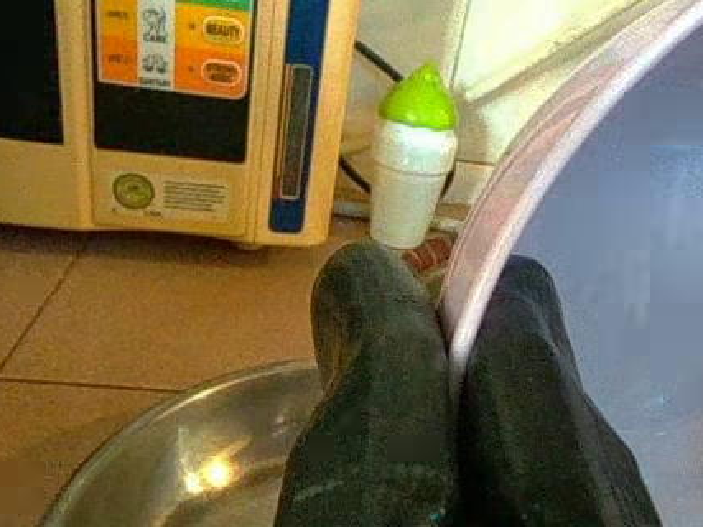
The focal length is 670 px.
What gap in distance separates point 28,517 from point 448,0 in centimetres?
40.9

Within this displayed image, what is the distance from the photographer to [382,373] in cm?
6.5

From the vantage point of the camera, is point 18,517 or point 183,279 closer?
point 18,517

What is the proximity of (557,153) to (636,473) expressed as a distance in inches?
1.29

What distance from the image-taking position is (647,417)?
0.447ft

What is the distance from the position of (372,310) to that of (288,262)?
312mm

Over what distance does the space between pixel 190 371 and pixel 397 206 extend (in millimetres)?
184

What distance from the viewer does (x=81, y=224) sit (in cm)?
34.0

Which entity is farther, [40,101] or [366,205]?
[366,205]

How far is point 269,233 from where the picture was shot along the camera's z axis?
1.163 feet

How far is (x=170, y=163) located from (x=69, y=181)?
1.91 inches

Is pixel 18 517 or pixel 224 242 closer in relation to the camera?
pixel 18 517

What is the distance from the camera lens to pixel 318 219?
36.0 centimetres

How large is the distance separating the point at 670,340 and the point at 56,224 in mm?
297

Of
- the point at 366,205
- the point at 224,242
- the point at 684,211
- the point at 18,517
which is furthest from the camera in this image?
the point at 366,205

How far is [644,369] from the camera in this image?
136mm

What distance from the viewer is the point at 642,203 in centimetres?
12.4

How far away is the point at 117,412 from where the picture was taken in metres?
0.259

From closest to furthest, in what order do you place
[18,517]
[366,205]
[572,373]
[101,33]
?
[572,373]
[18,517]
[101,33]
[366,205]

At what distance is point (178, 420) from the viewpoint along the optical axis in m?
0.214

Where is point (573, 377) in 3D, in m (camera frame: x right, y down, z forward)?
(0.023, 0.012, 0.068)

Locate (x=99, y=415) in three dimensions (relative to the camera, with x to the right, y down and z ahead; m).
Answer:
(-0.095, 0.058, 0.256)

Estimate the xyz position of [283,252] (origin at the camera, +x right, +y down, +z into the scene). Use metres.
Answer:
(-0.040, -0.006, 0.398)
